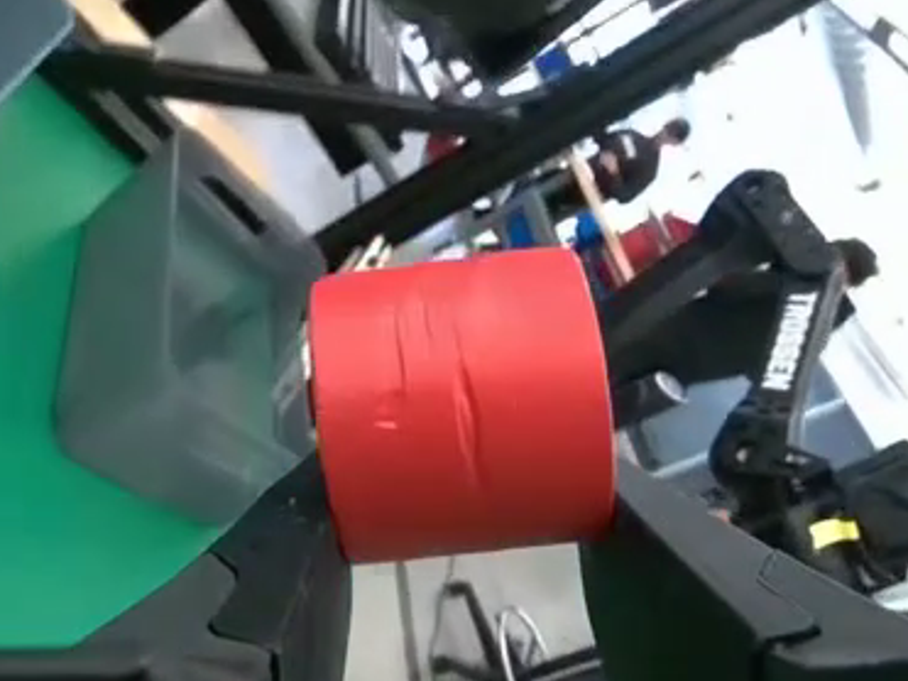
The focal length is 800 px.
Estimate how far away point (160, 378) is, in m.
0.332
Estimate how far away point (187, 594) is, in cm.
6.7
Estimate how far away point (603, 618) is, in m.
0.090
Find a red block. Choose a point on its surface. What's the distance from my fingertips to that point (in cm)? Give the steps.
Where the fingertips would meet: pixel (454, 497), depth ≈ 11.0 cm
Red block: pixel (461, 402), depth ≈ 8.3 cm
Ahead = object depth - fingertip depth = 8.3 - 11.0 = -2.7 cm
Right of the fingertips ≈ -0.2 cm
Down from the fingertips ≈ -1.4 cm
Total distance = √(ahead² + right² + down²) = √((-2.7)² + (-0.2)² + (-1.4)²) = 3.0 cm
